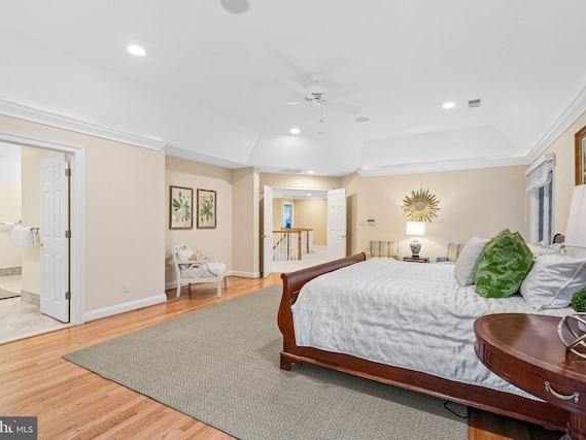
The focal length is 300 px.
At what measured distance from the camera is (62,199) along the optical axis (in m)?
3.70

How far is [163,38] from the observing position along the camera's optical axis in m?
2.75

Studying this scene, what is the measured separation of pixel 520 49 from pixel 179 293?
518 centimetres

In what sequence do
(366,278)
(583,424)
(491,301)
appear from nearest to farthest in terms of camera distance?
(583,424) < (491,301) < (366,278)

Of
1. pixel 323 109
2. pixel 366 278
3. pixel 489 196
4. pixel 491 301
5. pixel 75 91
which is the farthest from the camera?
pixel 489 196

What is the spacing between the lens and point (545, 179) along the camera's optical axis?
4017 mm

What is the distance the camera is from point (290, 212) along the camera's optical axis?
13.1 meters

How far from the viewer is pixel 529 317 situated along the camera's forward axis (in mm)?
1570

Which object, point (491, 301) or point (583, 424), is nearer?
point (583, 424)

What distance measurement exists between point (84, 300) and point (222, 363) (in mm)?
2187

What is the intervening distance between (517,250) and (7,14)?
14.1 ft

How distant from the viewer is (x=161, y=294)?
4.69 meters

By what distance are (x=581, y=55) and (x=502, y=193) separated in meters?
3.62

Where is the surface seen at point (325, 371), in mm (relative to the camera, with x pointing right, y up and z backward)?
(280, -1281, -2576)

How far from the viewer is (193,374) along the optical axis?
99.1 inches

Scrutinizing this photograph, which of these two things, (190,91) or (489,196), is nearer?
(190,91)

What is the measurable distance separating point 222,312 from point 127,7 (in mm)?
3429

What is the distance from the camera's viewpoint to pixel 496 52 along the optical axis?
2.82 metres

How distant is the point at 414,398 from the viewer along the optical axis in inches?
85.7

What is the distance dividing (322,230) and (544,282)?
35.8 ft

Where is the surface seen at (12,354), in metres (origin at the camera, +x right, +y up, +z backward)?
(-2.59, -1.25, -2.85)

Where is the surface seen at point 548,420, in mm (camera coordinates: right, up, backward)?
(1407, -1106, -1666)

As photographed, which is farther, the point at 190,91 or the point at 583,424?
the point at 190,91
